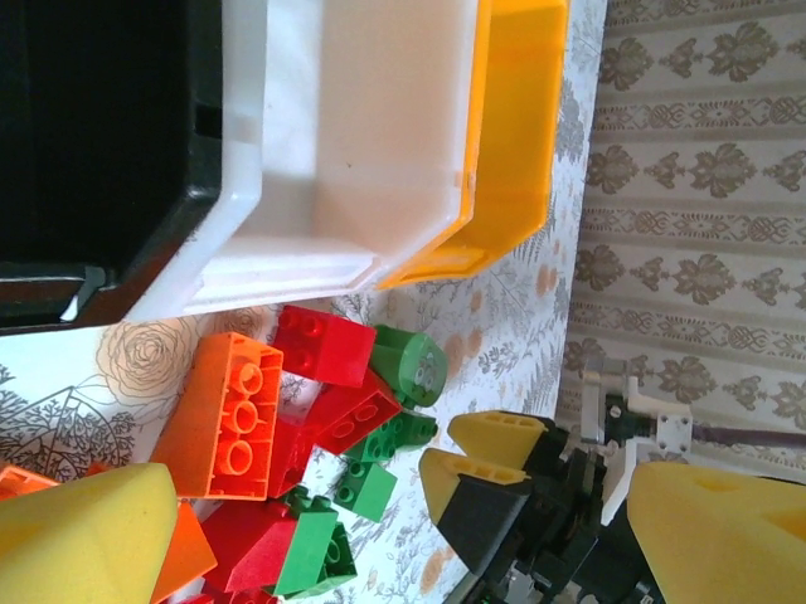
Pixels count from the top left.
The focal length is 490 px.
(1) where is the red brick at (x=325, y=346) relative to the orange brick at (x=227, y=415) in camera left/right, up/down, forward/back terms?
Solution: right: 3.4 centimeters / up: 2.5 centimeters / forward: 3.4 centimeters
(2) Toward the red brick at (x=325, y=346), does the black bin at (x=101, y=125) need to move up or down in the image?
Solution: down
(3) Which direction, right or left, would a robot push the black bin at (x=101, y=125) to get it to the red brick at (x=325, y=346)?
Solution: right
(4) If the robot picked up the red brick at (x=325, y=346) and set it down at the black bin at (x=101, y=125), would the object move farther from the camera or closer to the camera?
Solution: closer
